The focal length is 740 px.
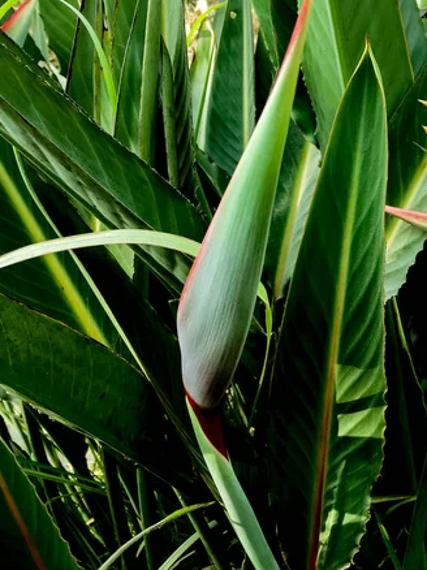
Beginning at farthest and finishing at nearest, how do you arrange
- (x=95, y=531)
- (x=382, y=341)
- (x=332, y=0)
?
1. (x=95, y=531)
2. (x=332, y=0)
3. (x=382, y=341)

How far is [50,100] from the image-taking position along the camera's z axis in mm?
316

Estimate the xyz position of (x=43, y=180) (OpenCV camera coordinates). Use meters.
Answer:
(-0.09, -0.05, 0.38)

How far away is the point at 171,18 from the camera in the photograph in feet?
1.47

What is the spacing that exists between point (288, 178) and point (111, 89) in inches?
5.3

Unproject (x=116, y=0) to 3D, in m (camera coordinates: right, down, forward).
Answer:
(-0.07, -0.19, 0.50)

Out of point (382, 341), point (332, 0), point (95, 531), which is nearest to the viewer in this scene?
point (382, 341)

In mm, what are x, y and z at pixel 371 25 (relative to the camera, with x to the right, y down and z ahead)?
(84, -137, 388)

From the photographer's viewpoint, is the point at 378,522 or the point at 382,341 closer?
the point at 382,341

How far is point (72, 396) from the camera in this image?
0.34m

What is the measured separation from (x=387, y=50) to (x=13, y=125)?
0.71 feet

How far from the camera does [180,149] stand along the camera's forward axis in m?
0.41

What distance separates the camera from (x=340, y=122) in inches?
11.5

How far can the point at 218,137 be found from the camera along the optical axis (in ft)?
2.00

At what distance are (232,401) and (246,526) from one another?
228 mm

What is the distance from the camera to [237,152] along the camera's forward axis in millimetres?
602

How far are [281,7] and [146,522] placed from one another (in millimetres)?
325

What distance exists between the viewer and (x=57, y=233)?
38 cm

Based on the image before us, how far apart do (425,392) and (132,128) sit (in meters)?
0.25

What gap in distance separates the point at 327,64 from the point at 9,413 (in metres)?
0.51

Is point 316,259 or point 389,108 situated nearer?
point 316,259

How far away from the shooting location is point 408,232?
15.1 inches
